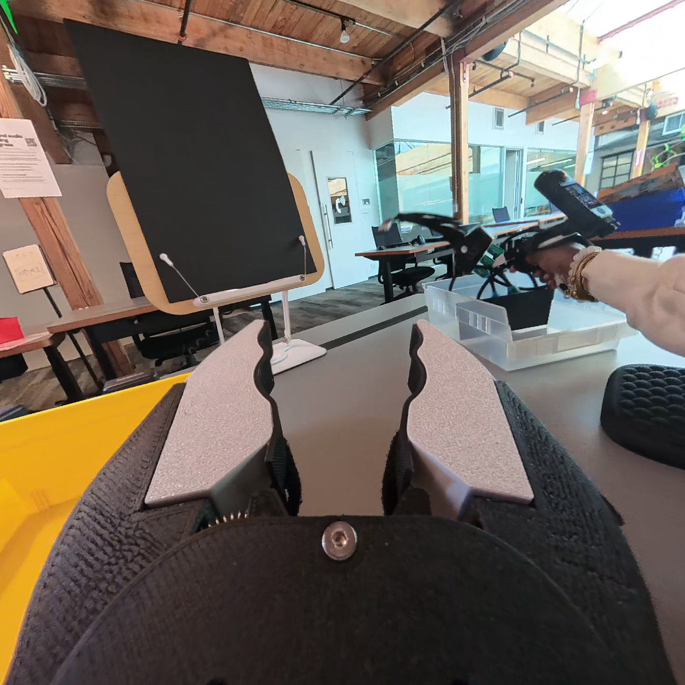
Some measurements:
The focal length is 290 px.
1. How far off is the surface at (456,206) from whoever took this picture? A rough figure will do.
Somewhere near 178 inches.
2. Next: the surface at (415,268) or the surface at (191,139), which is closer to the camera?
The surface at (191,139) is closer to the camera.
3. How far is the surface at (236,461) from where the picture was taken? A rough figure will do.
About 3 inches from the camera.
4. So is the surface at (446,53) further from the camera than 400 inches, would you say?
no
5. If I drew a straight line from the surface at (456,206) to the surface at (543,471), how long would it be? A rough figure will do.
Straight line: 206 inches.
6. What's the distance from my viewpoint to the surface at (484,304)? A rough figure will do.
Estimated at 17 inches.
